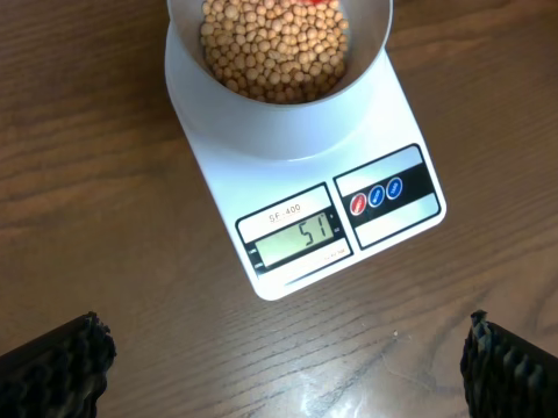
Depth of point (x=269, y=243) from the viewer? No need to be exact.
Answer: 25 cm, roughly.
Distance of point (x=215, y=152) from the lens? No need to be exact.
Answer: I'd say 25 cm.
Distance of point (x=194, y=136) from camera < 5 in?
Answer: no
